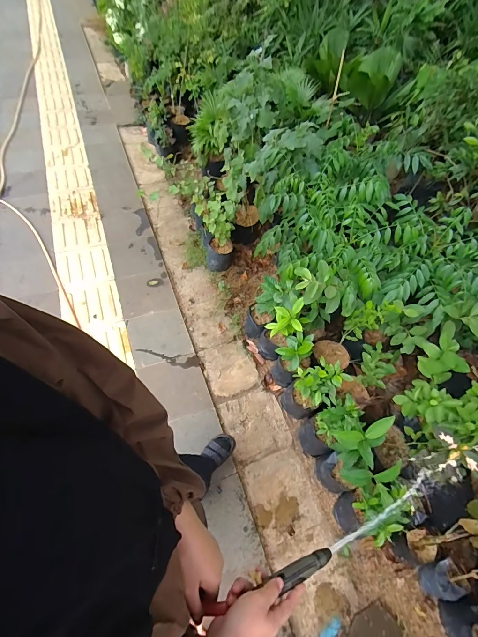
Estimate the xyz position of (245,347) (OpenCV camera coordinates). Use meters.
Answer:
(0.038, 0.162, 1.730)

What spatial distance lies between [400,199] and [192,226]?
131.9 centimetres

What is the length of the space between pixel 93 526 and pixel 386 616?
1.477 metres

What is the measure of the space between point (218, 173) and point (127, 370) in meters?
2.048

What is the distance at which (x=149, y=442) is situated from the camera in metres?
0.403

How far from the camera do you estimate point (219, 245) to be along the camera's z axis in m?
1.914

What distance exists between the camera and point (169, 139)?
8.035 ft

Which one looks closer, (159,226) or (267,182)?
(267,182)

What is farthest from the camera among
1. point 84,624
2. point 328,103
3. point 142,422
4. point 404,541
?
point 328,103

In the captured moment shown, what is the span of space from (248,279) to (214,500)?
1.289 m

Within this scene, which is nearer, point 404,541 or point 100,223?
point 404,541

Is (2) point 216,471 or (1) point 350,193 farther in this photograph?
(1) point 350,193

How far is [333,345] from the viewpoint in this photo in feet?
5.271

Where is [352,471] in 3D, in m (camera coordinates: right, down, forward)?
(0.410, 0.554, 1.114)

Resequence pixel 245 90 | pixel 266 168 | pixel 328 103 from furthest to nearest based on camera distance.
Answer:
1. pixel 328 103
2. pixel 245 90
3. pixel 266 168

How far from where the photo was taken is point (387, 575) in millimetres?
1225

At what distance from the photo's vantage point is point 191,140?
2237mm

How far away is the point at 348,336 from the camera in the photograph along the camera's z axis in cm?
146.0

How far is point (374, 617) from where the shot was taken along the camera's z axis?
113.5 cm

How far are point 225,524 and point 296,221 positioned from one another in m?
1.396

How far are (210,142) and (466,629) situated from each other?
270.7 cm

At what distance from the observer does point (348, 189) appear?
1.513 m

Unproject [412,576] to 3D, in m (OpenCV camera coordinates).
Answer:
(0.684, 1.017, 1.211)
